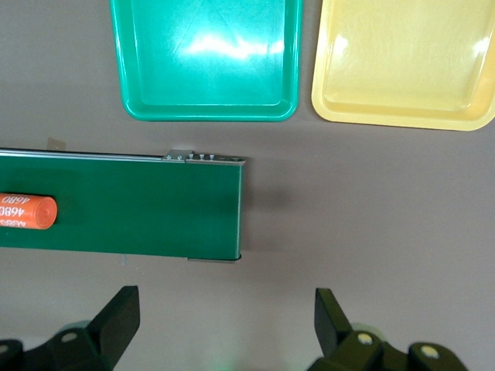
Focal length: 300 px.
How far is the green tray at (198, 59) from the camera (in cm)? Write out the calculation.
True span ≈ 25.0 cm
Opposite edges: (117, 60), (298, 60)
Span in pixels = 298 − 117 = 181 px
Distance from the camera = focal length × true span ÷ span in pixels = 300 × 25.0 ÷ 181 = 41.4 cm
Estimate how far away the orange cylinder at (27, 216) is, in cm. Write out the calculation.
True span ≈ 4.6 cm
Opposite edges: (26, 228), (29, 195)
Span in pixels = √((29 − 26)² + (228 − 195)²) = 33 px
Distance from the camera = focal length × true span ÷ span in pixels = 300 × 4.6 ÷ 33 = 41.8 cm
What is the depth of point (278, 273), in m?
0.540
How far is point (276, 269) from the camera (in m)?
0.538
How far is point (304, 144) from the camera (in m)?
0.463
